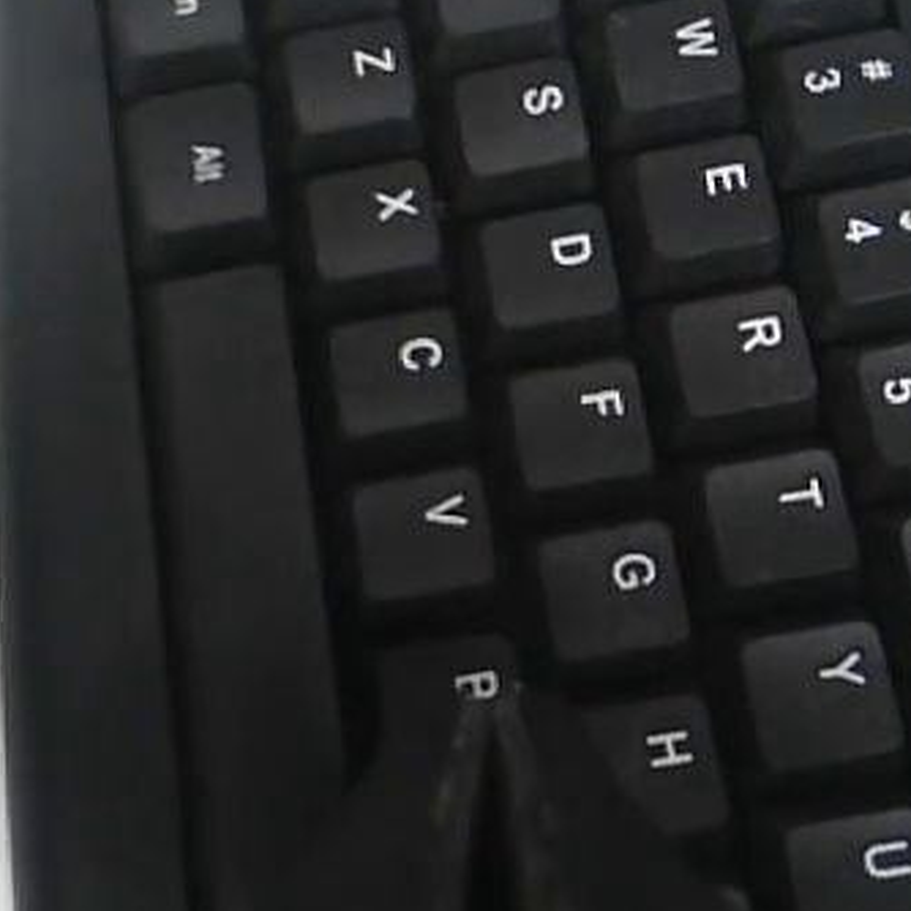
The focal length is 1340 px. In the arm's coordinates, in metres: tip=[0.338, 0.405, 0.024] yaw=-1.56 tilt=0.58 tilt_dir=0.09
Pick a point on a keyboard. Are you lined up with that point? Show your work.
Keyboard: at (745, 372)
Going straight down, the gripper lands at: (491, 847)
Offset right in the picture ≈ 0.028 m
Offset up in the picture ≈ 0.051 m
Picture right, in the arm's axes = (cos(yaw), sin(yaw)) = (cos(-1.56), sin(-1.56)) = (0.011, -1.000)
Picture up, in the arm's axes = (-sin(yaw), cos(yaw)) = (1.000, 0.011)
Move = offset right · picture right + offset up · picture up = 0.028 · (0.011, -1.000) + 0.051 · (1.000, 0.011) = (0.051, -0.027) m
Goal = tip + move = (0.338, 0.405) + (0.051, -0.027) = (0.389, 0.378) m
Distance to move = √(0.051² + (-0.027)²) = 0.058 m
Lined up (within 0.02 m)? 0.058 ≥ 0.02, so no
